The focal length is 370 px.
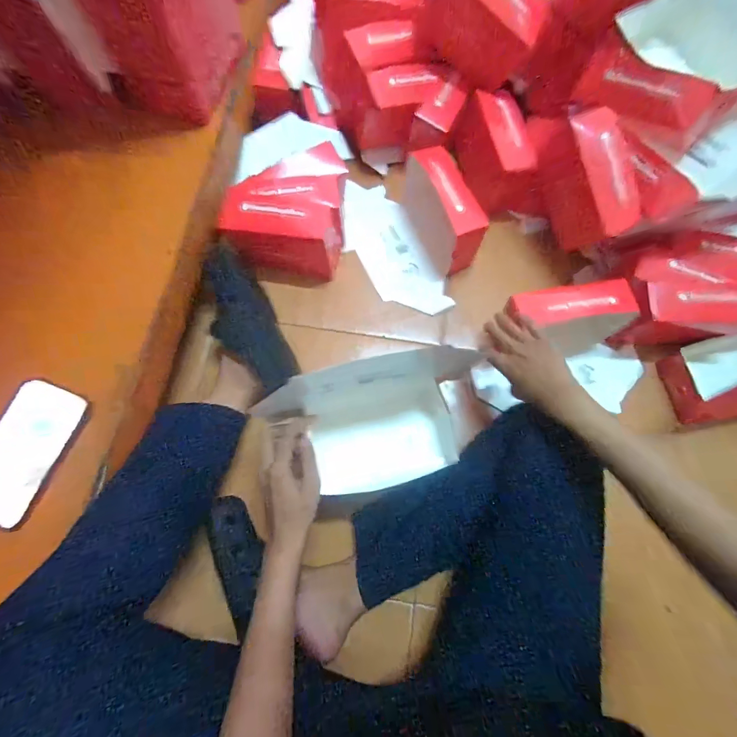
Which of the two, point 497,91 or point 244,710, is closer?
point 244,710

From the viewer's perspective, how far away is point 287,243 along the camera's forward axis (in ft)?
1.983

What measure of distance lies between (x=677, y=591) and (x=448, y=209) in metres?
0.665

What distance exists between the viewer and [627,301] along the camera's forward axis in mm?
571

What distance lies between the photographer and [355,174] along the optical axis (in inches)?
29.08

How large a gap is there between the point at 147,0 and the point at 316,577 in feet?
2.480

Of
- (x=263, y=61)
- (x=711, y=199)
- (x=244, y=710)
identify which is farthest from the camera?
(x=263, y=61)

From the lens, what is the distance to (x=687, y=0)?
539 mm

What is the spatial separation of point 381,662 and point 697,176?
895 millimetres

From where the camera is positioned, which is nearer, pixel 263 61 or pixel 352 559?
pixel 352 559

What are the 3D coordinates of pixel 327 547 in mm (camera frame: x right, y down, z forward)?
(-59, 254, 532)

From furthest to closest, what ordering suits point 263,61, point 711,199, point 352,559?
point 263,61 > point 711,199 > point 352,559

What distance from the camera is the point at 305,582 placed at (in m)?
0.497

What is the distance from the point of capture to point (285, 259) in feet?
2.014

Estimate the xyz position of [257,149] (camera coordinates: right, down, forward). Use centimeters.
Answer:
(-19.5, -38.4, 65.5)

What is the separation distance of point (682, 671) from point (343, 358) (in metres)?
0.681

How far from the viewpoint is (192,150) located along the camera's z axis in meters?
0.578

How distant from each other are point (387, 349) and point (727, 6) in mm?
666

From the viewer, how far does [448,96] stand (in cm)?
64.8

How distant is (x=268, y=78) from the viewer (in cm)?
66.0

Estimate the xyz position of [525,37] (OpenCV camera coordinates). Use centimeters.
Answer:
(24.5, -51.7, 58.3)

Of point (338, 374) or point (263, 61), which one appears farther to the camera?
point (263, 61)

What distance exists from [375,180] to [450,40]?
23.9 centimetres
